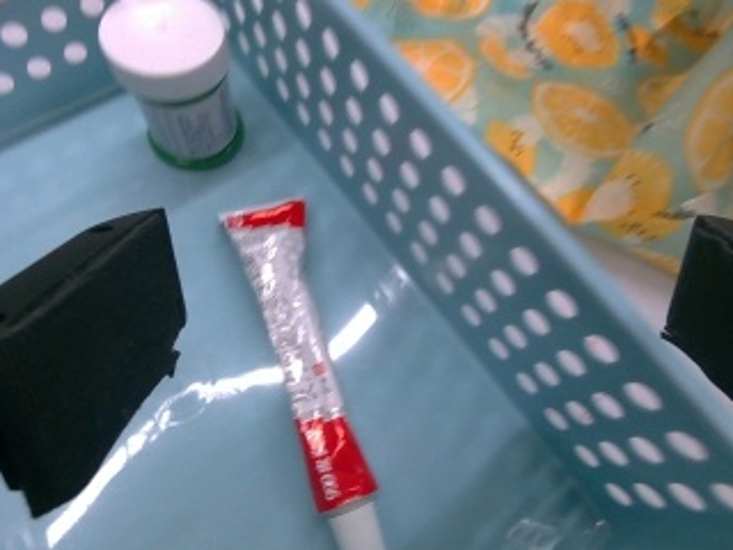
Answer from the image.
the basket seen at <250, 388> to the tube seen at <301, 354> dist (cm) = 2.9
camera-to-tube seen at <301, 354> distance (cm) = 16.7
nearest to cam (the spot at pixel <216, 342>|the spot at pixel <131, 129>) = spot at pixel <216, 342>
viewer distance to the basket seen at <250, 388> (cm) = 18.1
